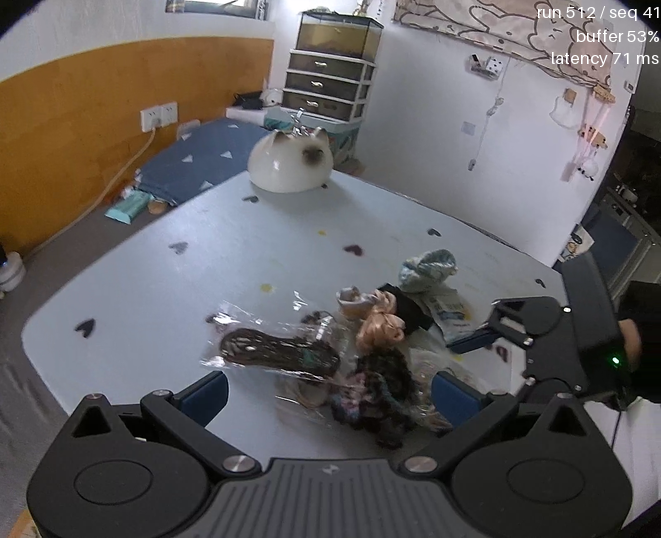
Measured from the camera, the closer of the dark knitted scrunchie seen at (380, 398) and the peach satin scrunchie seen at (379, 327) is the dark knitted scrunchie.
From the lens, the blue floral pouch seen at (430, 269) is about 0.385 m away.
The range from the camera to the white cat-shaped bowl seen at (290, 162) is 0.527 m.
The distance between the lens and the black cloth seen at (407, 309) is 0.356 m.
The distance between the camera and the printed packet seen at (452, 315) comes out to 0.401 m.
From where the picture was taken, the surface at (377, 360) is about 0.283 m away.
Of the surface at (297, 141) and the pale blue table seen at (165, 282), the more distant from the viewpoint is the surface at (297, 141).
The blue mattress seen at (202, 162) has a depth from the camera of 0.849 m.
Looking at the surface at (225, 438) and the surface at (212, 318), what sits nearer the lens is the surface at (225, 438).
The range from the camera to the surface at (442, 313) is 0.401 m.
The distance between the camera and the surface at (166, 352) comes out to 0.295 m.
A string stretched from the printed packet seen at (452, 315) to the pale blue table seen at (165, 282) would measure 0.388 m.
